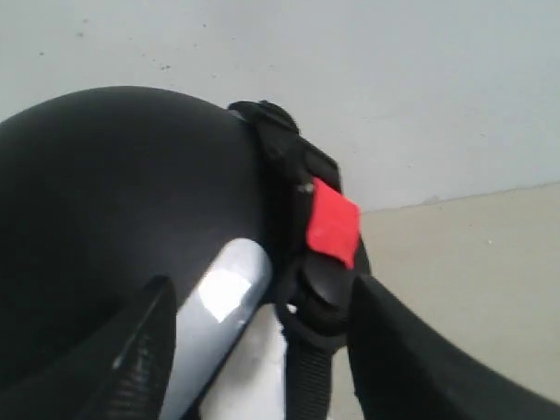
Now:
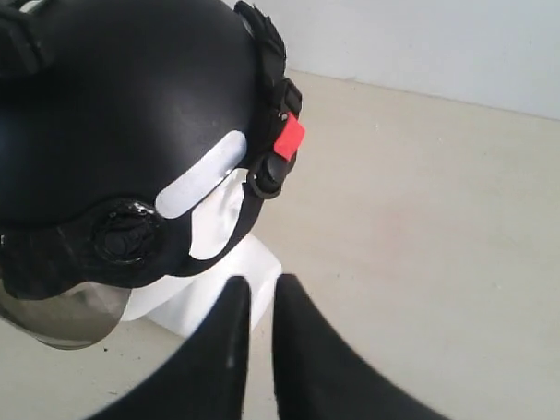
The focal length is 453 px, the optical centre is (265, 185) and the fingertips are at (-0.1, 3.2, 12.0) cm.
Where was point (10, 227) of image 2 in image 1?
out of view
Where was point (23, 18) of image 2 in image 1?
out of view
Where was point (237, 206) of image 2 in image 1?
[280, 375]
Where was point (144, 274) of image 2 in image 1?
out of view
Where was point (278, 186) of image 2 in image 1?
[344, 315]
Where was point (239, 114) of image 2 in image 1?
[244, 214]
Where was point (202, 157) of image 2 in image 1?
[194, 289]
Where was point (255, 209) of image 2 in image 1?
[319, 374]
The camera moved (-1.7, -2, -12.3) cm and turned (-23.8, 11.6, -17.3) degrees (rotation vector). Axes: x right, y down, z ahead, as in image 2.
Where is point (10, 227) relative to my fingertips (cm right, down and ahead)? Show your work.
Same point in image 1: out of view, so can't triangulate
Depth by eye ≈ 24.8 cm
Right of the camera ≈ -13.8 cm
Down from the camera ≈ 2.3 cm
Offset = (right, down, depth) - fingertips = (-13.8, 2.3, 24.8) - (-0.1, 3.2, 12.0) = (-13.7, -0.9, 12.8) cm
If I closed now, would that point be between the fingertips? no
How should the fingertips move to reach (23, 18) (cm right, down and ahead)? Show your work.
Same point in image 1: out of view, so can't triangulate
Depth by eye ≈ 22.3 cm
Right of the camera ≈ -11.7 cm
Down from the camera ≈ -8.1 cm
Offset = (right, down, depth) - fingertips = (-11.7, -8.1, 22.3) - (-0.1, 3.2, 12.0) = (-11.6, -11.3, 10.3) cm
If I closed now, would that point be between the fingertips? no
